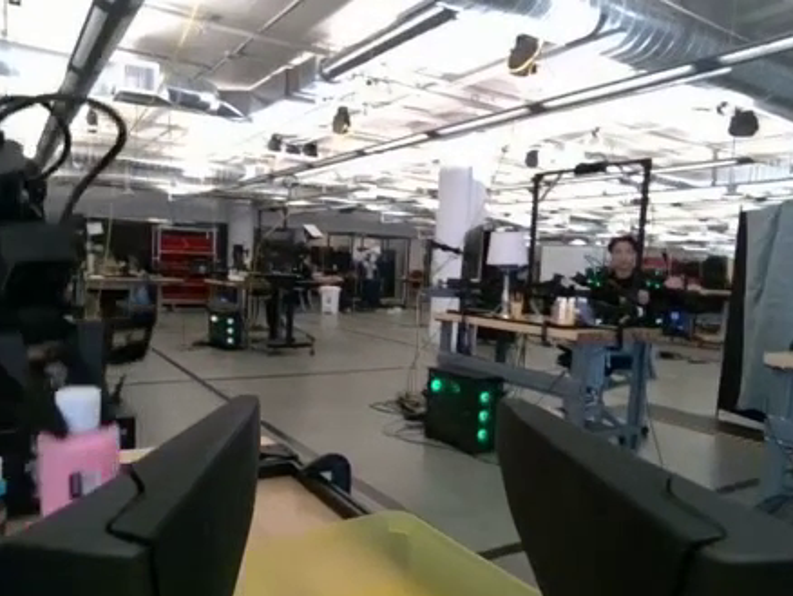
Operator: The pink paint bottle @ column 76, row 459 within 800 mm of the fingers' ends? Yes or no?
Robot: yes
